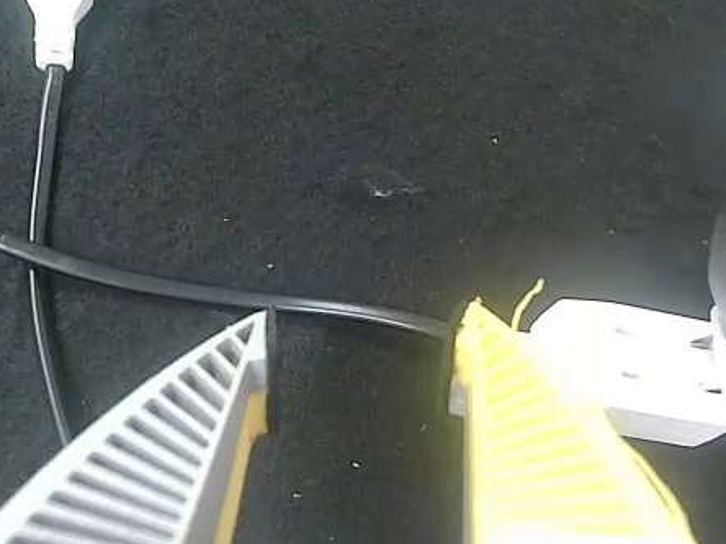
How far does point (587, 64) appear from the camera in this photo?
25.2 centimetres

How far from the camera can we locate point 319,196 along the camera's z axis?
0.21m

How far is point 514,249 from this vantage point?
0.21m

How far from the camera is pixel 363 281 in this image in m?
0.20

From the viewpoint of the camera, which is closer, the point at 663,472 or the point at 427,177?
the point at 663,472

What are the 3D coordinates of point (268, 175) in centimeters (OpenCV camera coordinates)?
(-2.7, -2.7, 21.0)

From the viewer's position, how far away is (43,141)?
19.8 centimetres

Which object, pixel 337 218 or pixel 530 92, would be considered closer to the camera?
pixel 337 218

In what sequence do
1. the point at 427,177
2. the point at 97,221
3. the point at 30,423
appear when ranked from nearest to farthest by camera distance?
the point at 30,423 < the point at 97,221 < the point at 427,177

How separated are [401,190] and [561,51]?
84mm

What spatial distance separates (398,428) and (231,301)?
0.173 feet

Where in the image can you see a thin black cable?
(174,286)

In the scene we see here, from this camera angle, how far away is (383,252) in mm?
207

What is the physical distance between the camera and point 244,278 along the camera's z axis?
196 mm

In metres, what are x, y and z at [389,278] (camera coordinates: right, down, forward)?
(0.007, 0.002, 0.204)

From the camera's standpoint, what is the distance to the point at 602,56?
0.835 ft

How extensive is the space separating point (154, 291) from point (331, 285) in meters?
0.05

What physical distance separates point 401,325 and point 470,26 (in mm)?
113
